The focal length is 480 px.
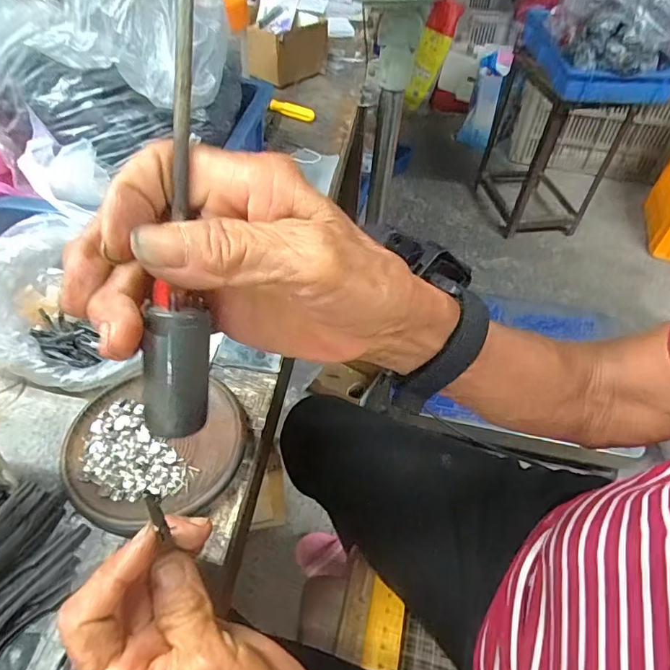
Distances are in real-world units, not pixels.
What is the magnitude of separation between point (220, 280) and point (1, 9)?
519 millimetres

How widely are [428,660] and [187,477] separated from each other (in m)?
0.29

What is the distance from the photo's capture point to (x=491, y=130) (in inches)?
80.06

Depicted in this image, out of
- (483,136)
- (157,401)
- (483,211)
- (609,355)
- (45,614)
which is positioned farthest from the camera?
(483,136)

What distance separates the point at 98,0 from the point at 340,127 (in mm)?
350

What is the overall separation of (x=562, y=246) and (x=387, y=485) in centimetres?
134.9

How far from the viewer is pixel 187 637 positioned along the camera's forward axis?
18.7 centimetres

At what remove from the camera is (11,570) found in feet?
0.84

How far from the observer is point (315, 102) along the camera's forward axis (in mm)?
700

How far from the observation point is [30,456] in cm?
31.1

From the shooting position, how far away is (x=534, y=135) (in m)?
1.83

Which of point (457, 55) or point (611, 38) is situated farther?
point (457, 55)

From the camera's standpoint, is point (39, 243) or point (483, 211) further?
point (483, 211)

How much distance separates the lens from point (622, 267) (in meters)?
1.52

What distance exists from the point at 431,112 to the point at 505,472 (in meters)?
2.08

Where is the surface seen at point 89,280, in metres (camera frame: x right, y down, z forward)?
(-0.080, -0.018, 0.154)

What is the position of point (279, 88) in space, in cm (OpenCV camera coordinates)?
(-8.6, -37.7, 73.4)

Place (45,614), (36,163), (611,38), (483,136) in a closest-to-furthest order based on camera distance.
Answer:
(45,614)
(36,163)
(611,38)
(483,136)

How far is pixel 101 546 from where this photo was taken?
10.81 inches

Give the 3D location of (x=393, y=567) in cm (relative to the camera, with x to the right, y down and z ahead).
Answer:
(5.5, 22.0, 45.1)

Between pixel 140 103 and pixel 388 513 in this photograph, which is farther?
pixel 388 513

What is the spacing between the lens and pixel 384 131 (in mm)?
787

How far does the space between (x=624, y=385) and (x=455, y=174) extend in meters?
2.10
